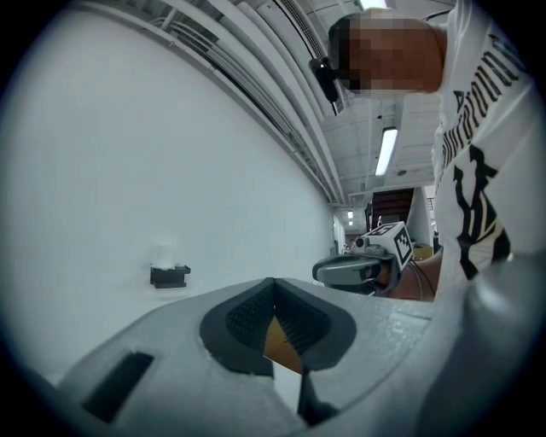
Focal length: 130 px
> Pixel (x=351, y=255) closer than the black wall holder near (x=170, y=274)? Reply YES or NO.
YES
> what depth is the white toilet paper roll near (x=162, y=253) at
approximately 48.5 cm
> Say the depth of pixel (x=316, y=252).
approximately 237.7 cm
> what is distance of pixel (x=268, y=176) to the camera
approximately 126.7 cm
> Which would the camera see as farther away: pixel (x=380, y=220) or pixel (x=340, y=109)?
pixel (x=380, y=220)
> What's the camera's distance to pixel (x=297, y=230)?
approximately 171.5 cm
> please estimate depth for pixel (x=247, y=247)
approximately 96.1 cm
